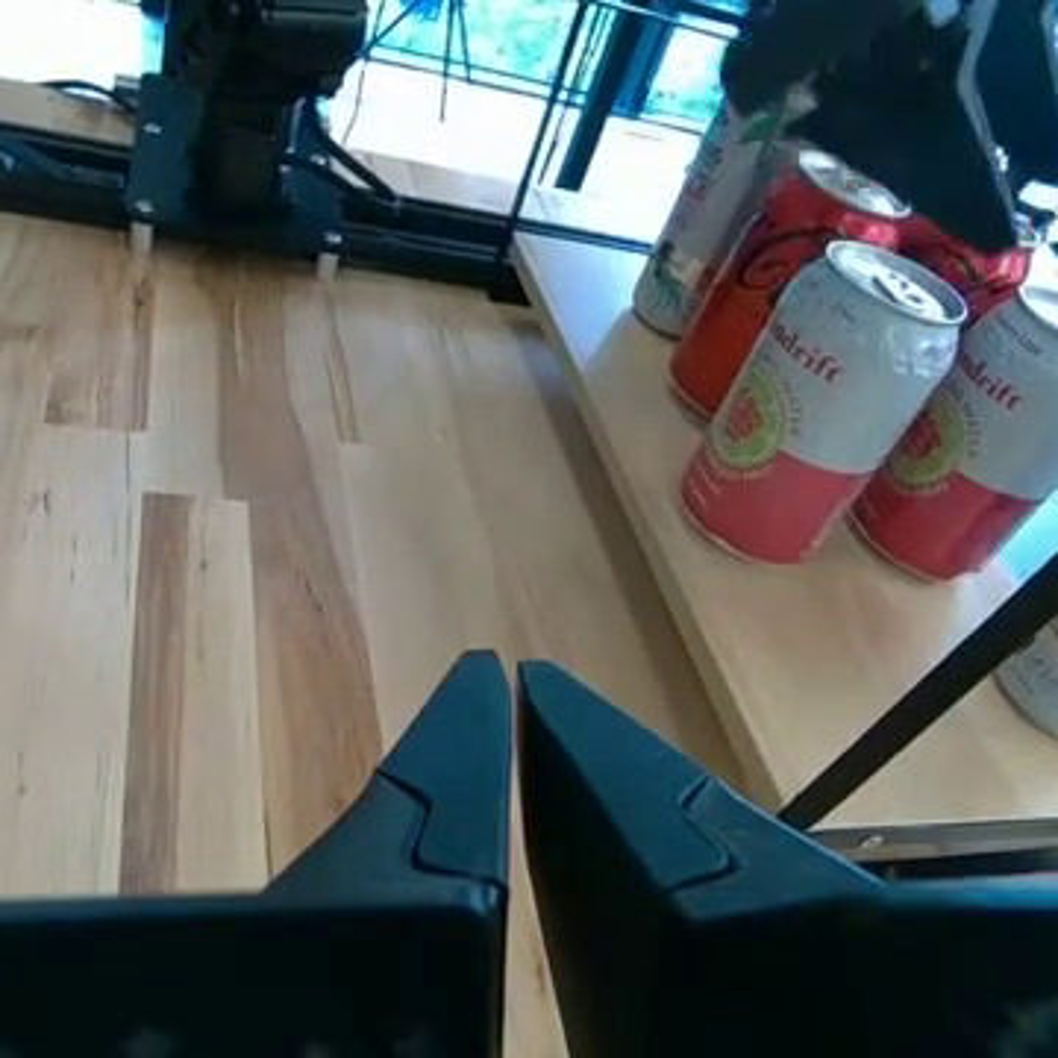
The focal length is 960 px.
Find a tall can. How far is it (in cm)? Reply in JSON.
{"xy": [850, 362], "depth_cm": 34.7}
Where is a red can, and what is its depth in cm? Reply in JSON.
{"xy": [824, 204], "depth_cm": 40.5}
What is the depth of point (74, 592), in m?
0.35
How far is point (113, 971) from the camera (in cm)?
3.4
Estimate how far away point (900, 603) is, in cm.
41.3
